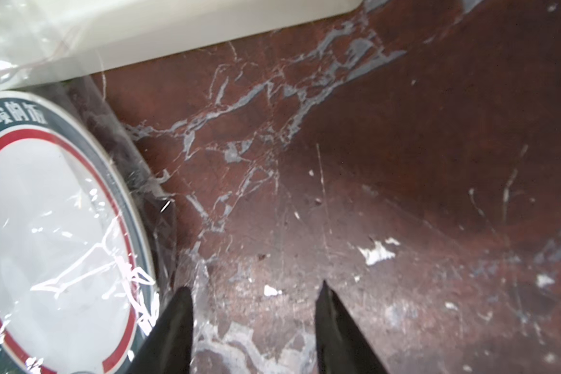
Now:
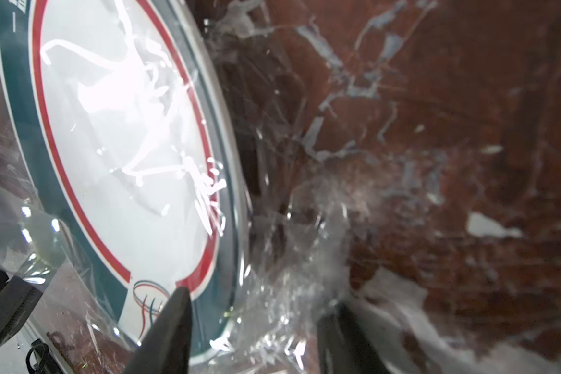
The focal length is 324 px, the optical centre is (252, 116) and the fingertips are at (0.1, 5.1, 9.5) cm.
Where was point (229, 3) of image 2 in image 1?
[148, 177]
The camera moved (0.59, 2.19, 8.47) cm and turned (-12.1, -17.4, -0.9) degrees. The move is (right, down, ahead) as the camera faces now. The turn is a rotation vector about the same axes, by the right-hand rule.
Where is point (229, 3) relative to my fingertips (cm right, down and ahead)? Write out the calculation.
Same point in image 1: (148, 177)
Lens distortion: small, but non-square pixels can throw off triangulation
Depth by eye ≈ 9.2 cm
Right of the camera ≈ -0.6 cm
Down from the camera ≈ -3.0 cm
Offset = (right, down, depth) − fingertips = (-0.6, -3.0, 9.2) − (0.1, 5.1, 9.5) = (-0.7, -8.1, -0.3) cm
Is that point where the fingertips would close? no
